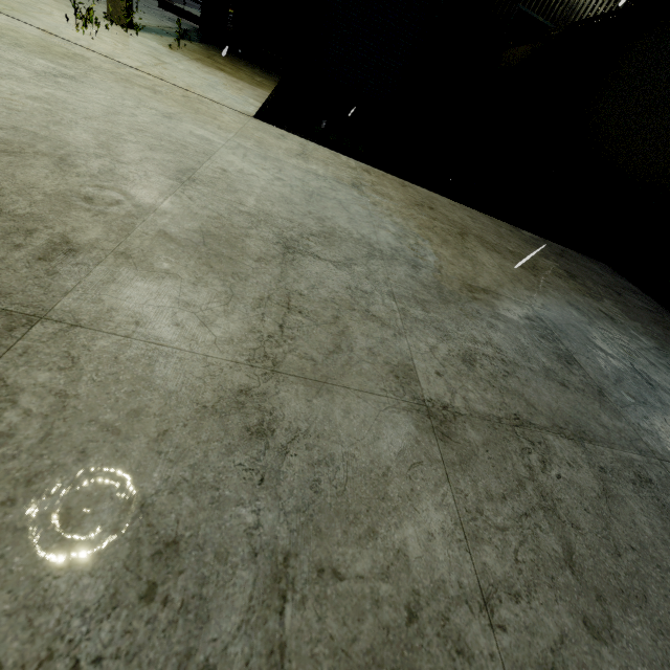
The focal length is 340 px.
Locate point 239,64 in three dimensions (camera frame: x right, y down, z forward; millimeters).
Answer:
(-2013, -5686, 7039)

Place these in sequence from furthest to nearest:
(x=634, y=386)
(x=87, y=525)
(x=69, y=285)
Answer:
(x=634, y=386)
(x=69, y=285)
(x=87, y=525)

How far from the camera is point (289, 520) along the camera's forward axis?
30.9 inches

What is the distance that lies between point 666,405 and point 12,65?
4.83 meters

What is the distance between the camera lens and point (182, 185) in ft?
6.17

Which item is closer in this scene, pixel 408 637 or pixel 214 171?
pixel 408 637

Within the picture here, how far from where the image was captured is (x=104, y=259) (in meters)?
1.21

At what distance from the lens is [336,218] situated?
2387mm

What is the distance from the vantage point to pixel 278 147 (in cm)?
327

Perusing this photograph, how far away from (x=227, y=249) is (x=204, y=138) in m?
1.66

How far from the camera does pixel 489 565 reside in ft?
2.89

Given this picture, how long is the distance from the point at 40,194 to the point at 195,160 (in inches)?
42.5

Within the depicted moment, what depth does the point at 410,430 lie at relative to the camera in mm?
1136

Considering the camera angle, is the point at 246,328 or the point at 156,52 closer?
the point at 246,328

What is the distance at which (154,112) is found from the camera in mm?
2662

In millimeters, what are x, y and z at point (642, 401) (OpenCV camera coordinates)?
(1811, 392, 1975)

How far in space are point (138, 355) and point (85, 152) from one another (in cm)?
149

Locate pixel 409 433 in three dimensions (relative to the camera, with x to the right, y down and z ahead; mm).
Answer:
(251, 332, 1123)

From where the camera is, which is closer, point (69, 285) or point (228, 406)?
point (228, 406)

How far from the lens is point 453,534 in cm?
91

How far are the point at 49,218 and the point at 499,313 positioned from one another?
2.36 metres

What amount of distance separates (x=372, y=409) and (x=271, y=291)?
2.18ft

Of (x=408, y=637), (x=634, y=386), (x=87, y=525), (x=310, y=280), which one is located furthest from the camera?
(x=634, y=386)
